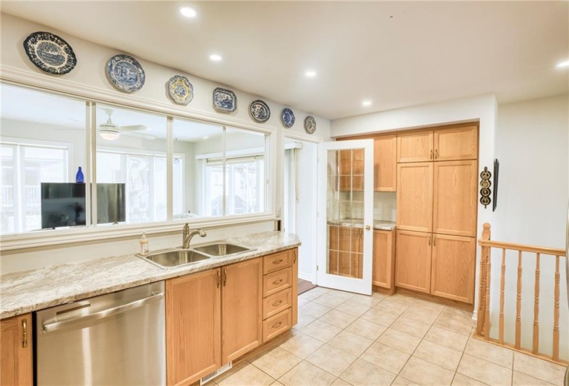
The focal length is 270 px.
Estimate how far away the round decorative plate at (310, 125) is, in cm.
381.6
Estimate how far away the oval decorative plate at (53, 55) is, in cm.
177.3
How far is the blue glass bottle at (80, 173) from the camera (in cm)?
201.8
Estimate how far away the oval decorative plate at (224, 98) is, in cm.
276.2
